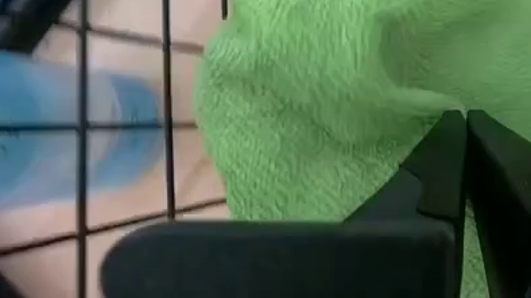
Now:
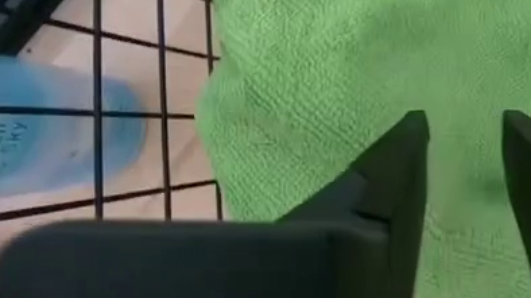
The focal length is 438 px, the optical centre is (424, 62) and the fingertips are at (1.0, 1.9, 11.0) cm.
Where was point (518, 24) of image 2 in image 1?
out of view
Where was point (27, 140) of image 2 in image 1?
[24, 151]
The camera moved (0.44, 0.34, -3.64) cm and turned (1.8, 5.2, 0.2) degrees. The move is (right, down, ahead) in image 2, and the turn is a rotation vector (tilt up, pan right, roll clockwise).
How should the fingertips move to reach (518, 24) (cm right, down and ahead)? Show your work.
Match in image 1: out of view, so can't triangulate
Estimated depth ≈ 15.9 cm
Right of the camera = (x - centre x) * depth / focal length = (518 - 424) * 15.9 / 438 = 3.4 cm
Down from the camera = (y - centre y) * depth / focal length = (24 - 62) * 15.9 / 438 = -1.4 cm
From the fingertips = (right, down, depth) - fingertips = (3.4, -1.4, 15.9) - (1.0, 1.9, 11.0) = (2.4, -3.3, 4.9) cm
Between the fingers? no
